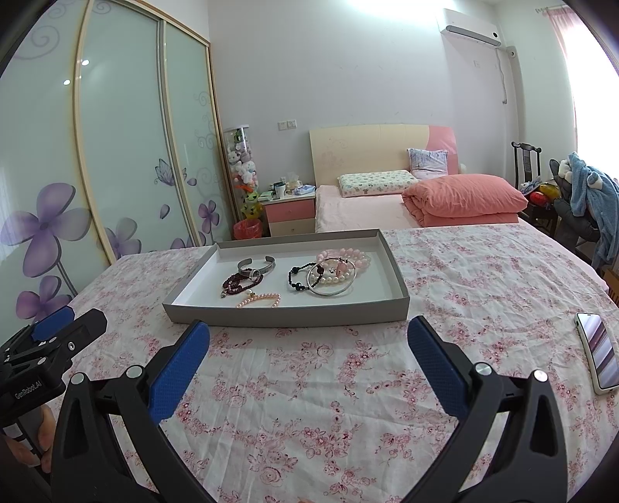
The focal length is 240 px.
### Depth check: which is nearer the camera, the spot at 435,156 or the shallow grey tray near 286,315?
shallow grey tray near 286,315

